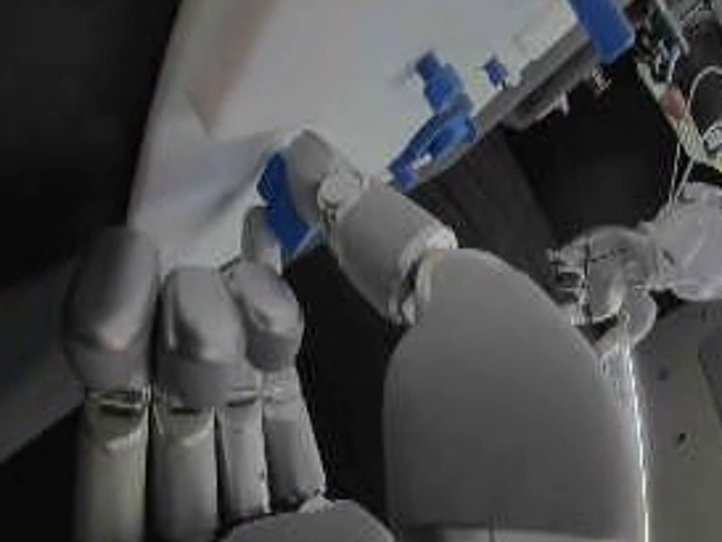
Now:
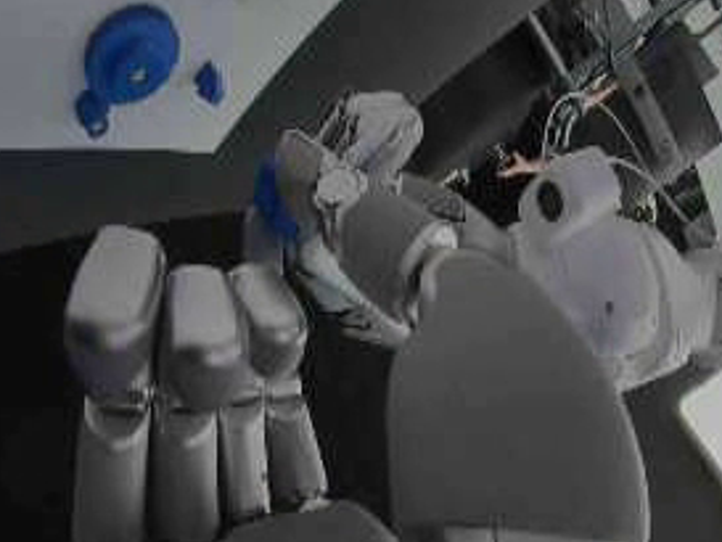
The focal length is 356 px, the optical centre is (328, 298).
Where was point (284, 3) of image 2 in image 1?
[519, 63]
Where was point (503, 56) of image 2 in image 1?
out of view
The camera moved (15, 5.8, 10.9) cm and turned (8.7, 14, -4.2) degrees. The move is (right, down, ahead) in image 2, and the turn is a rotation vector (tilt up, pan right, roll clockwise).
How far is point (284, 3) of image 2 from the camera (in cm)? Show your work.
In image 1: (519, 63)
Lens distortion: too large to triangulate
Estimated depth ≈ 23.5 cm
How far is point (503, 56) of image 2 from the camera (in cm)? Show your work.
In image 1: out of view, so can't triangulate
Estimated depth ≈ 115.8 cm
